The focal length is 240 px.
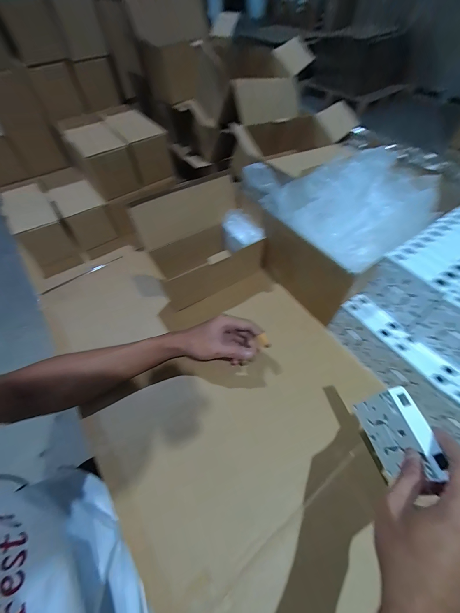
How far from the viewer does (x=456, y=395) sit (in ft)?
1.054

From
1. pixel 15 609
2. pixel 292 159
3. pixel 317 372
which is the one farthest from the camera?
pixel 292 159

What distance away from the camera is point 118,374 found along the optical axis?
0.386m

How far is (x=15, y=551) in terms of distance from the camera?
21.8cm

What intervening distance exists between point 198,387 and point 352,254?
35.4 centimetres

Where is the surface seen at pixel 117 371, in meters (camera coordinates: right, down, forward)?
(-0.178, 0.103, 0.383)

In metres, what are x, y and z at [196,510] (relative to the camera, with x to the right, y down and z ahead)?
(-0.050, 0.302, 0.359)

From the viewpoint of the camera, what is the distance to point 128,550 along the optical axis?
0.346 m

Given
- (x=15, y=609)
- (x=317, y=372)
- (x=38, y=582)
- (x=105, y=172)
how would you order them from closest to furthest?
(x=15, y=609) → (x=38, y=582) → (x=317, y=372) → (x=105, y=172)

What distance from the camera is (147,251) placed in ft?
1.644

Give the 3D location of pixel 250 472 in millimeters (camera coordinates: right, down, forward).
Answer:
(32, 253, 369)

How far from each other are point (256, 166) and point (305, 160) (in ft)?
0.509

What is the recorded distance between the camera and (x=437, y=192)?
453 millimetres

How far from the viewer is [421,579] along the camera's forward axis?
17.7 centimetres

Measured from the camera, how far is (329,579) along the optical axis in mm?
292

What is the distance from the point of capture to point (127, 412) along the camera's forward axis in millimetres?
399

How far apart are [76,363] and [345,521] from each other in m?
0.438

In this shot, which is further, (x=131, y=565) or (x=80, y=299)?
(x=80, y=299)

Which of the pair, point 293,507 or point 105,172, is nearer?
point 293,507

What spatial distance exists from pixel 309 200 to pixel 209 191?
19.1cm

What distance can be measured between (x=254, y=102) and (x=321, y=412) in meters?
0.678

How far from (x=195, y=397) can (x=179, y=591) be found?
23.0cm

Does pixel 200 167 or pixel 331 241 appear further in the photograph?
pixel 200 167
